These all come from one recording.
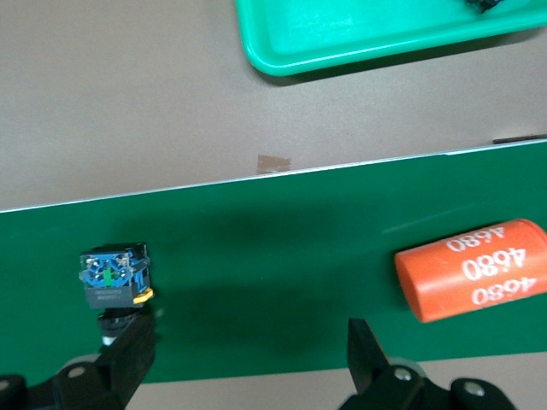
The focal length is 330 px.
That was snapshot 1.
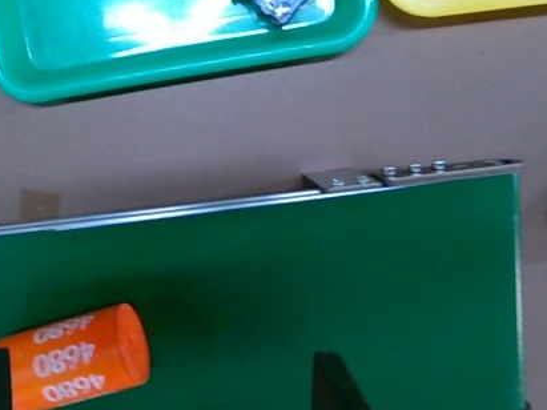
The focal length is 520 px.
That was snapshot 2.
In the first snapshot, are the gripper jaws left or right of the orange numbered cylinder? Left.
